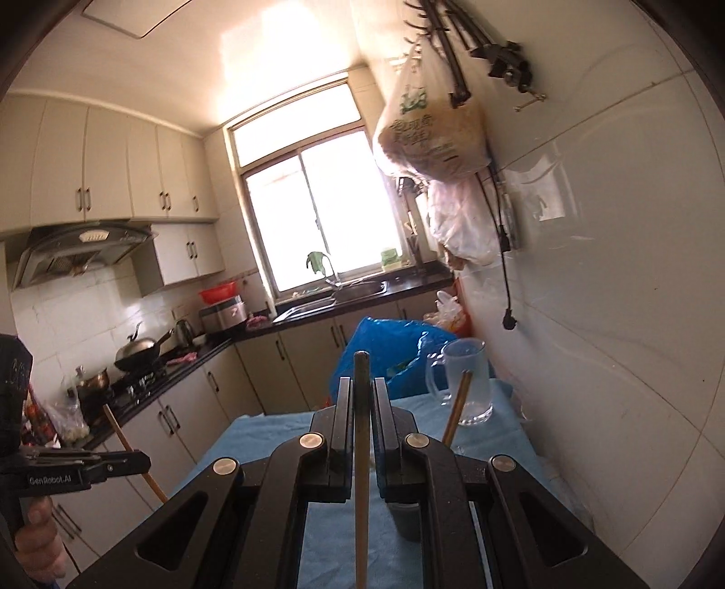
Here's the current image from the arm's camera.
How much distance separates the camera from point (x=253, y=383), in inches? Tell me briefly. Measured from the camera, point (x=253, y=383) is 71 inches away.
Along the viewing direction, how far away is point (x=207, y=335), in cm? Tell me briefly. The range from the camera to point (x=207, y=335) is 176 centimeters.
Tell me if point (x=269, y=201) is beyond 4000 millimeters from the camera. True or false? False
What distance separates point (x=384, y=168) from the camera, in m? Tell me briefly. Relative to the camera, point (x=384, y=168) sits at a depth of 0.63 meters.
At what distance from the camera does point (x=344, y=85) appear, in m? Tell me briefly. In camera coordinates, point (x=344, y=85) has a depth of 1.76 meters.
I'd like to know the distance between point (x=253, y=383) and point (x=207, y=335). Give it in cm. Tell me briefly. Measured point to point, point (x=253, y=383) and point (x=207, y=335) are 47 centimeters apart.
